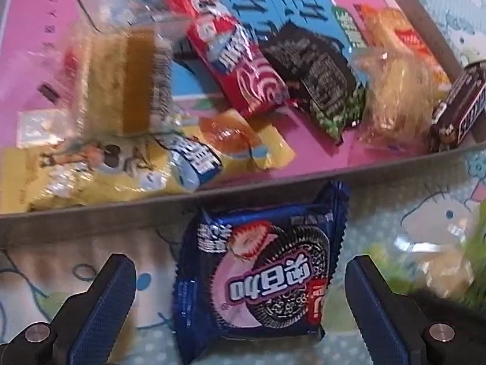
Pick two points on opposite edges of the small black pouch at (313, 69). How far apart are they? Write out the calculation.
True span ≈ 6.8 cm
Endpoints: (284, 25), (352, 127)
Span in the image = √((352 − 284)² + (127 − 25)²) = 123 px
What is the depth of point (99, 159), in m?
0.12
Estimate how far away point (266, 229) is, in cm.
12.5
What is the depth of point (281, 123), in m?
0.18
